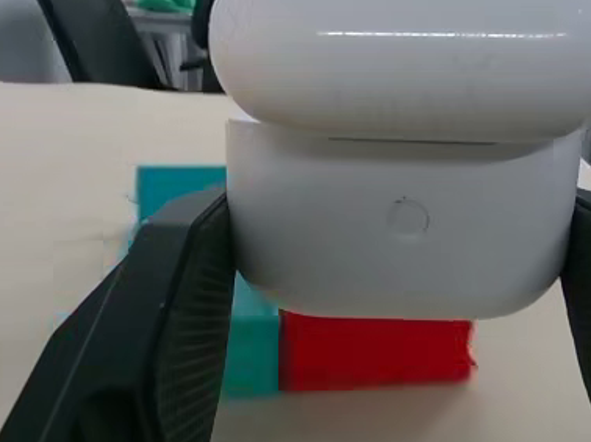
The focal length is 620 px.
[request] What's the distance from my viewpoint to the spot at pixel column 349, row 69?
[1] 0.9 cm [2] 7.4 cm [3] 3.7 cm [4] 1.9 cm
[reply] [2]
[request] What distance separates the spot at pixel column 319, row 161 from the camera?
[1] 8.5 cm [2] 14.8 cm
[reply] [1]
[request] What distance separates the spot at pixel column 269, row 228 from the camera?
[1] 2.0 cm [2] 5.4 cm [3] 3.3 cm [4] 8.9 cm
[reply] [4]
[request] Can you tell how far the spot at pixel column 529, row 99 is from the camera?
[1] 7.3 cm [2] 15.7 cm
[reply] [1]
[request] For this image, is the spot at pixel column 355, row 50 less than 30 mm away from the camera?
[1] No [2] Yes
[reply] [1]
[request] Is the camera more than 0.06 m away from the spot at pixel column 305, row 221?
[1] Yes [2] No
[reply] [1]
